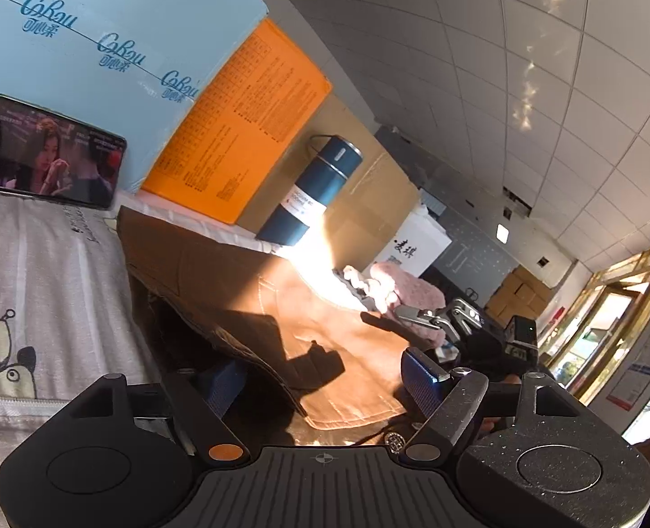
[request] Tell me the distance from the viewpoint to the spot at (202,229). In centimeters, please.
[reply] 39.7
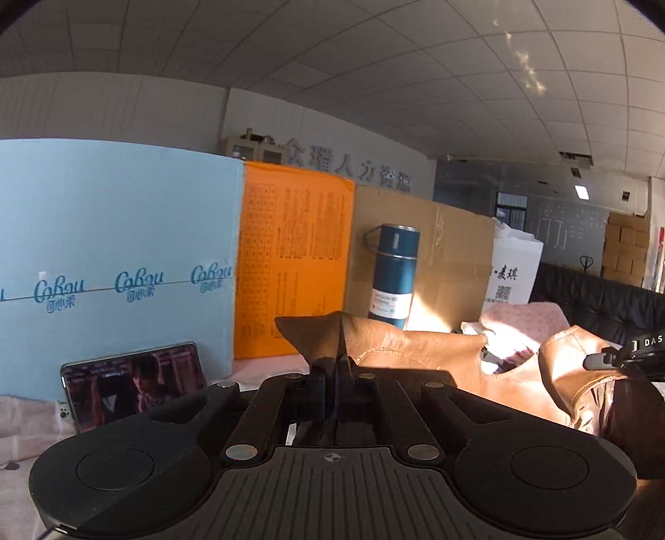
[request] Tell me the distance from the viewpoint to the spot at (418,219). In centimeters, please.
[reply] 57.9
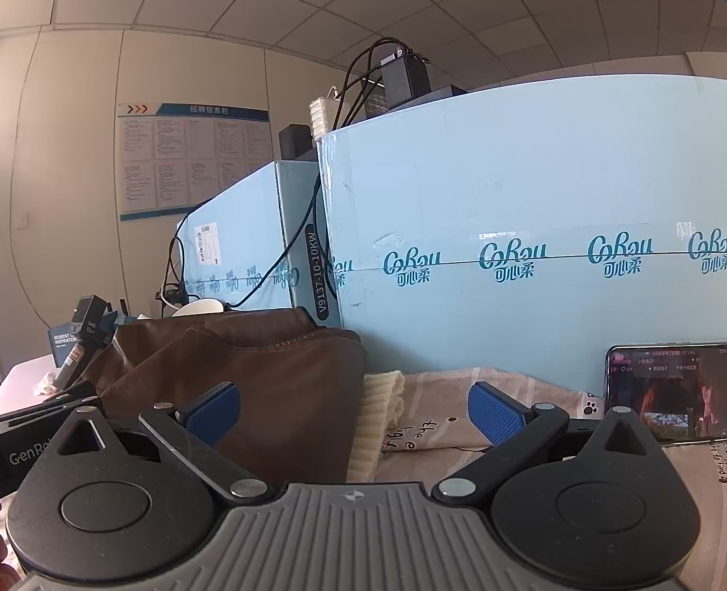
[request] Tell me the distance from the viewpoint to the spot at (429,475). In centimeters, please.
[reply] 20.8
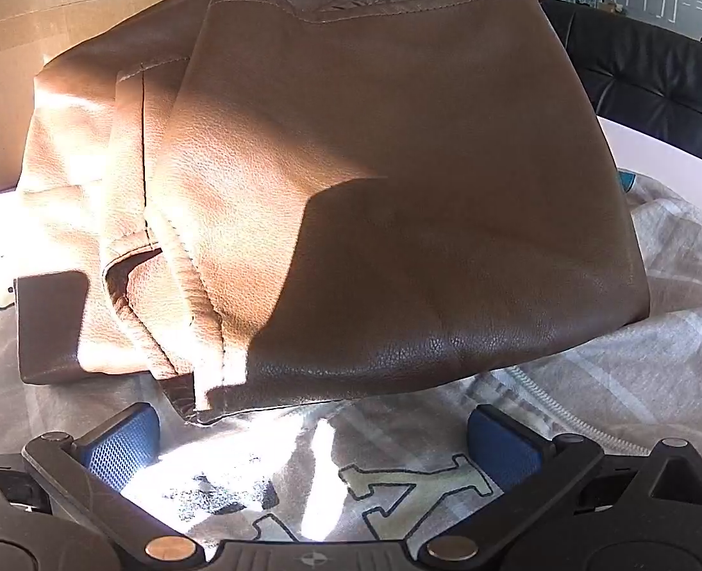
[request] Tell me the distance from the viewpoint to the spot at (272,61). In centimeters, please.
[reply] 16.5
